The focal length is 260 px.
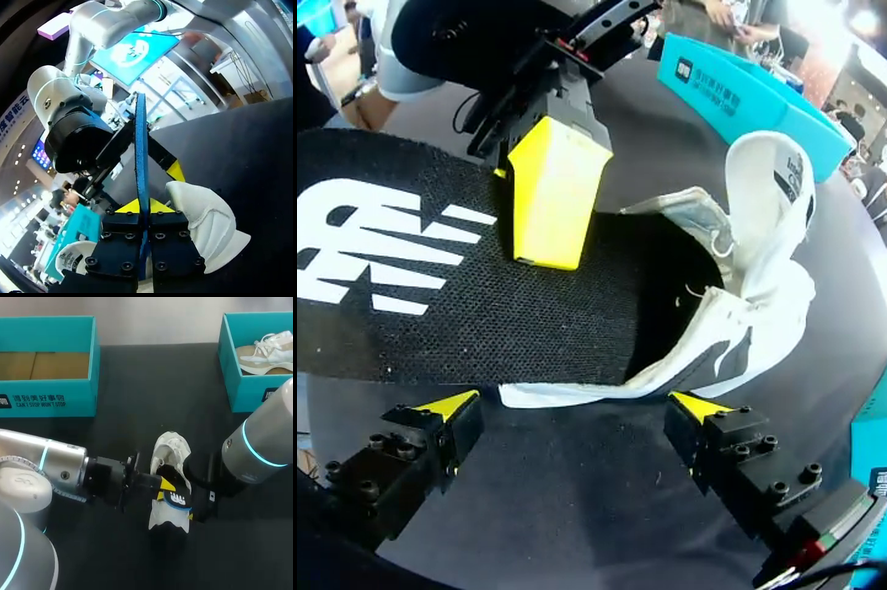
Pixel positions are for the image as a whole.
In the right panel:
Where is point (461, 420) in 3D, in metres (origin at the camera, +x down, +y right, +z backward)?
(0.048, -0.050, -0.082)

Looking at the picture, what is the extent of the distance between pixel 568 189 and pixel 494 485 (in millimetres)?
200

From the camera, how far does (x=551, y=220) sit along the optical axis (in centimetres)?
6.6

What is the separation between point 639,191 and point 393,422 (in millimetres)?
288

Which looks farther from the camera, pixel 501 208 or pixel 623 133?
pixel 623 133

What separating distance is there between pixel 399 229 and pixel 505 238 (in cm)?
2.8

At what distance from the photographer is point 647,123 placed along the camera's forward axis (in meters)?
0.340

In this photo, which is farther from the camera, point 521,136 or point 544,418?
point 544,418

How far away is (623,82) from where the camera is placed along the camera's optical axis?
418 mm

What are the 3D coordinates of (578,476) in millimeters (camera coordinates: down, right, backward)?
(133, -8, -156)

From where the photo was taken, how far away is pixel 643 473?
0.525 feet

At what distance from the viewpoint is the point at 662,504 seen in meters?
0.149

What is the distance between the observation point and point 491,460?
0.505 feet

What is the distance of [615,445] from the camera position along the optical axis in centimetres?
16.8

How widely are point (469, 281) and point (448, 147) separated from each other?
358 millimetres

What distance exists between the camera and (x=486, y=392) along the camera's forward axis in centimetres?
17.4

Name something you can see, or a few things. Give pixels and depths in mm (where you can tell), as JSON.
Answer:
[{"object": "black insole", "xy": [408, 283], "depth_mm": 46}, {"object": "white shoe", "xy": [772, 264]}]
